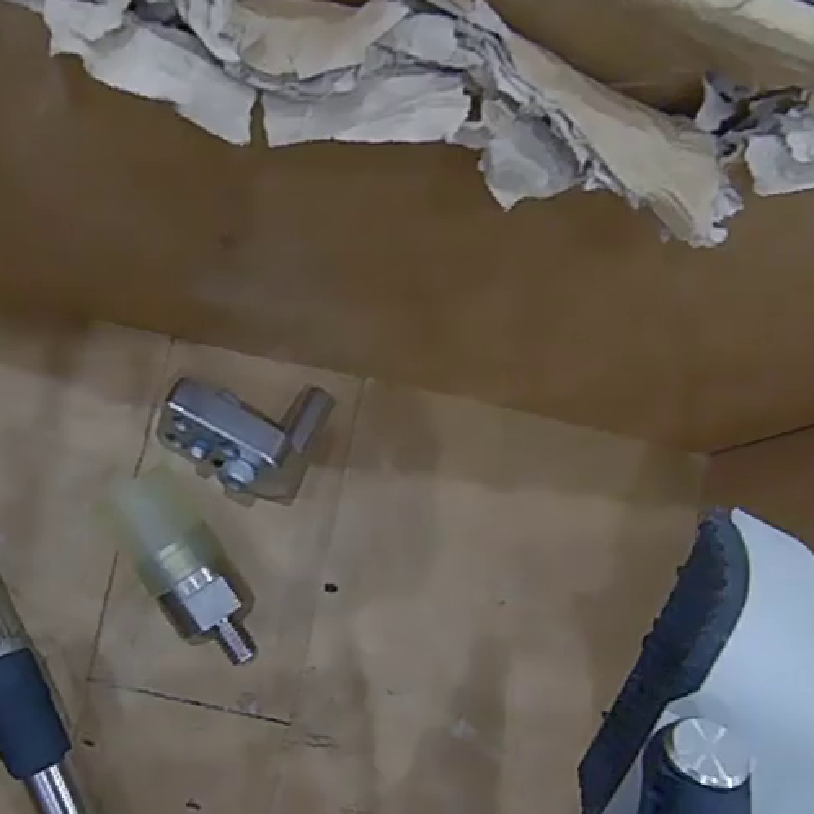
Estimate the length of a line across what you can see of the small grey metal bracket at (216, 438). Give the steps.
True span ≈ 4.4 cm
Endpoints: (158, 433), (310, 447)
Span in the image = √((310 - 158)² + (447 - 433)²) = 153 px
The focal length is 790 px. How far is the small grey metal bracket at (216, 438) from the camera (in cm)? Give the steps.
Distance = focal length · true span / span in the image = 790 · 4.4 / 153 = 22.7 cm
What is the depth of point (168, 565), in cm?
21.9
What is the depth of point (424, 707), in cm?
23.2
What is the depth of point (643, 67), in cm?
10.0
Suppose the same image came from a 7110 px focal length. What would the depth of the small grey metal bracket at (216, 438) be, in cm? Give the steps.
Distance = focal length · true span / span in the image = 7110 · 4.4 / 153 = 204.5 cm
